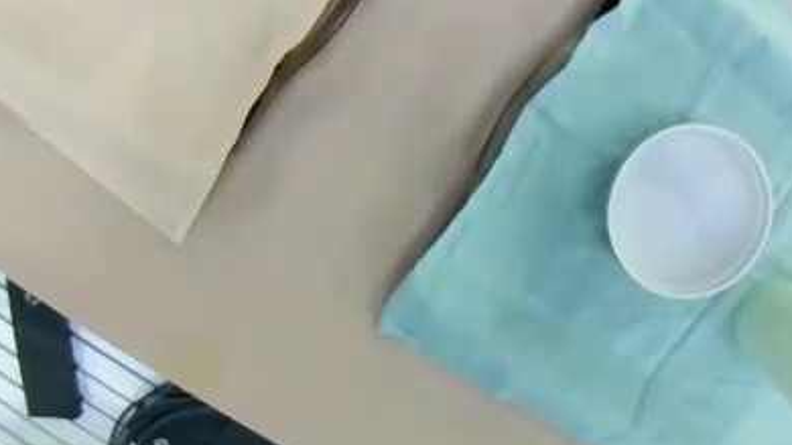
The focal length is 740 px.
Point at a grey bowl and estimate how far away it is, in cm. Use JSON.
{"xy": [689, 212], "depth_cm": 48.3}
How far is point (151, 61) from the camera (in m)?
0.445
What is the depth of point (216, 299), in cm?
50.9
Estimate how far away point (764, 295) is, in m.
0.505
